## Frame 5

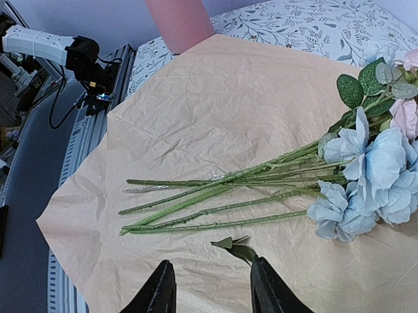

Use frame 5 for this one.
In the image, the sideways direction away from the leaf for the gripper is left.
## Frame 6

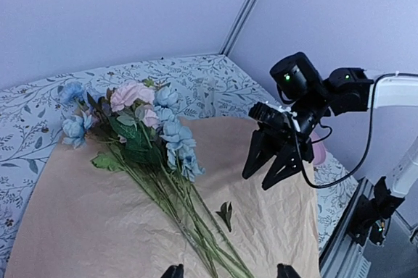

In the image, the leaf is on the left.
